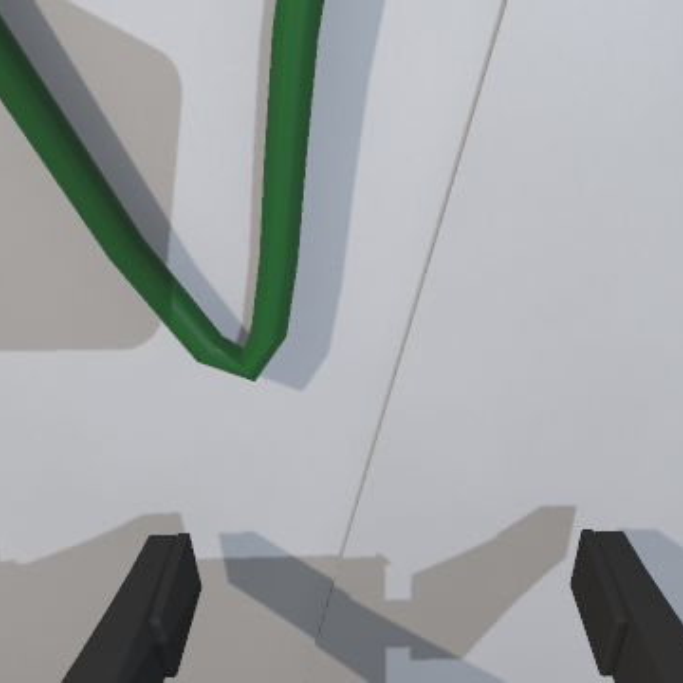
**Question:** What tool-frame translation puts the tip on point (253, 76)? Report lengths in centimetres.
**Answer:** left 1.6 centimetres, up 7.1 centimetres, forward 0.7 centimetres

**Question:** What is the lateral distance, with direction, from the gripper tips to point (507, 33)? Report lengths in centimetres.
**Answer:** right 1.2 centimetres

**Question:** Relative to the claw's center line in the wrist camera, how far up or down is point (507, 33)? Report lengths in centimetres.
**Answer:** up 7.6 centimetres

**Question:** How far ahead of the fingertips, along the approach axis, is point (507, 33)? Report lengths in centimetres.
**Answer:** 0.7 centimetres

